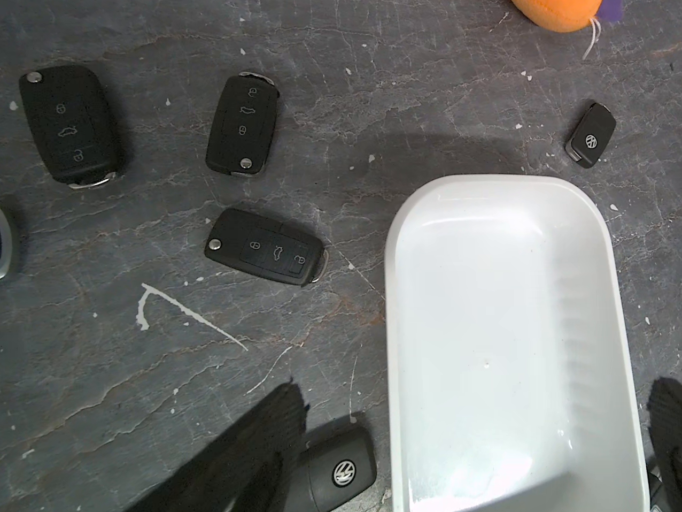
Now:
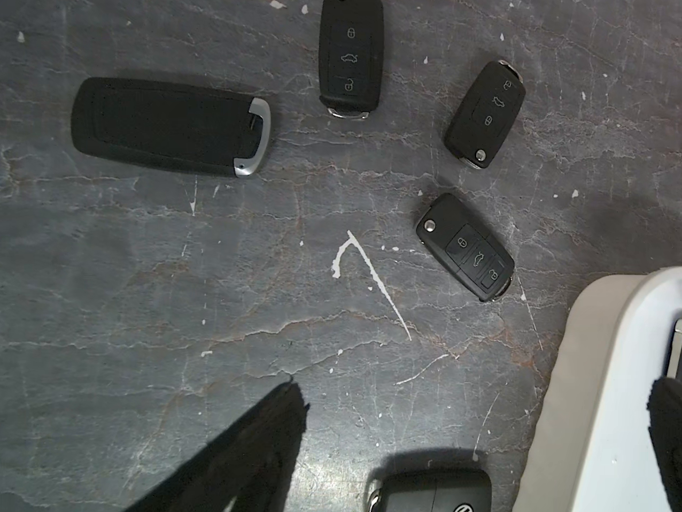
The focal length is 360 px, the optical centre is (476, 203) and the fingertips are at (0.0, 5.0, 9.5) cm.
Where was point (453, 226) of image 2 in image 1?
[241, 235]
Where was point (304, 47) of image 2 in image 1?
[27, 140]
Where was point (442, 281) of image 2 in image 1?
[261, 287]
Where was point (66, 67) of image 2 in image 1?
out of view
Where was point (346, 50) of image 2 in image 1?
[61, 125]
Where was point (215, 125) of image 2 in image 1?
out of view
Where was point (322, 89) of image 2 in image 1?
[50, 171]
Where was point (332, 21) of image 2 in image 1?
[35, 106]
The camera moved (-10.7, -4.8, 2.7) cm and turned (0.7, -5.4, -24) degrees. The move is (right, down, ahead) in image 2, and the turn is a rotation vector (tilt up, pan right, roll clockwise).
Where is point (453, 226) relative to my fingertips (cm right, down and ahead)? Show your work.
Same point in image 1: (241, 235)
Lens distortion: small
Corrected for the turn = (241, 235) rotated by (-0.7, 5.4, 24) degrees = (292, 151)
Parallax in x = 292 - 453 = -161 px
Pixels from centre = 292 - 476 = -184 px
Depth = (focal length × move right - pixels from centre × move ahead) / parallax = (360 × (-10.7) - (-184) × 2.7) / (-161) = (-3852 - (-496.8)) / (-161) = -3355.2 / (-161) = 20.8 cm
Right of the camera = (x - centre x) × depth / focal length = (453 - 476) × 20.8 / 360 = -1.3 cm
Down from the camera = (y - centre y) × depth / focal length = (226 - 203) × 20.8 / 360 = 1.3 cm
From the fingertips = (right, down, depth) - fingertips = (-1.3, 1.3, 20.8) - (0.0, 5.0, 9.5) = (-1.3, -3.7, 11.3) cm
Between the fingers? no
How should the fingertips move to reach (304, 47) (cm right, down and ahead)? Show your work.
Same point in image 1: (27, 140)
Lens distortion: small
Corrected for the turn = (27, 140) rotated by (-0.7, 5.4, 24) degrees = (160, -3)
Parallax in x = 160 - 304 = -144 px
Pixels from centre = 160 - 476 = -316 px
Depth = (focal length × move right - pixels from centre × move ahead) / parallax = (360 × (-10.7) - (-316) × 2.7) / (-144) = (-3852 - (-853.2)) / (-144) = -2998.8 / (-144) = 20.8 cm
Right of the camera ≈ -9.9 cm
Down from the camera ≈ -8.4 cm
From the fingertips = (right, down, depth) - fingertips = (-9.9, -8.4, 20.8) - (0.0, 5.0, 9.5) = (-9.9, -13.4, 11.3) cm
Between the fingers? no
